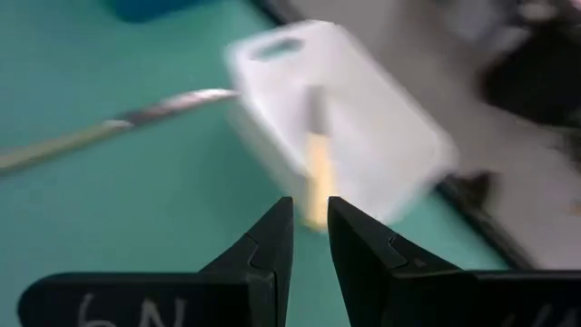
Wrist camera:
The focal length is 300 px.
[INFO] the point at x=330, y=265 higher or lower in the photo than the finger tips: lower
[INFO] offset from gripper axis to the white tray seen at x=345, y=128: 6cm right, 3cm down
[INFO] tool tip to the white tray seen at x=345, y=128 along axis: 25cm
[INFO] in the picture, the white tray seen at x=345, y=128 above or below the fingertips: above
